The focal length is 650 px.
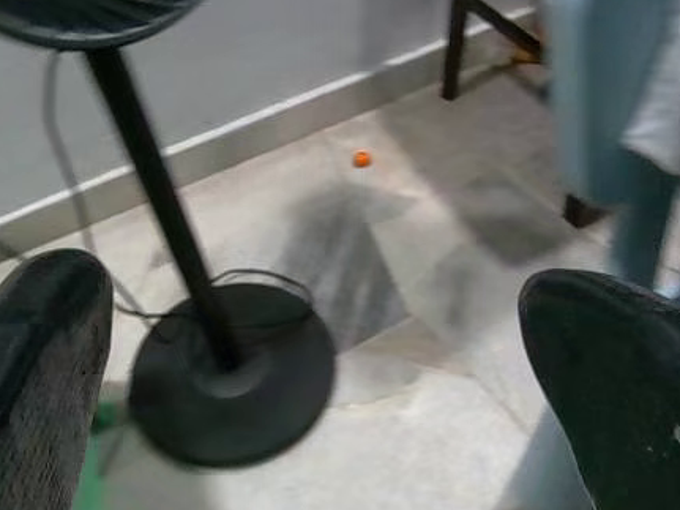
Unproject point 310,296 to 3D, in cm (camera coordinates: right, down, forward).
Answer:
(-5.0, 6.7, 103.6)

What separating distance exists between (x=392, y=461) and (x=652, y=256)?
47.7 cm

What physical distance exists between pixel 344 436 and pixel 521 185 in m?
0.561

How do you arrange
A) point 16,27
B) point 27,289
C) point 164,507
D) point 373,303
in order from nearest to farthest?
point 27,289 < point 16,27 < point 164,507 < point 373,303

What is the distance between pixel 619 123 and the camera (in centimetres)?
40.4

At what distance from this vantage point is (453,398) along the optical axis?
2.996 feet

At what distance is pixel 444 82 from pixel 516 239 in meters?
0.412

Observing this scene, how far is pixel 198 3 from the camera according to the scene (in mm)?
455

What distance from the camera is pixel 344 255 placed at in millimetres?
1084

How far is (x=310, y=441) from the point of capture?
88.2 centimetres

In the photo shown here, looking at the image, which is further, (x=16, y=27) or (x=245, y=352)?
(x=245, y=352)

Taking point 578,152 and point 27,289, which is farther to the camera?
point 578,152

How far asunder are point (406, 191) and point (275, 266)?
281 millimetres

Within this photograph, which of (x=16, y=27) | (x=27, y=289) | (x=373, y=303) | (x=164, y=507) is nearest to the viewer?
(x=27, y=289)

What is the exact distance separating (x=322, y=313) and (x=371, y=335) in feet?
0.284

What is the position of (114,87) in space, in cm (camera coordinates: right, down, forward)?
(-21.0, -15.6, 57.3)

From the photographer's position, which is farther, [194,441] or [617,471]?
[194,441]

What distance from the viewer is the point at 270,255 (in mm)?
1095

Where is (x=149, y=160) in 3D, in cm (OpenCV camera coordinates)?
(-19.8, -9.8, 64.1)

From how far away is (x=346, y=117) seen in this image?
1321mm

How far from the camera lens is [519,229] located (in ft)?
3.584

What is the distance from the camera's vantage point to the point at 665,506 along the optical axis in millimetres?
73

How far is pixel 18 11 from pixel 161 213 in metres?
0.331
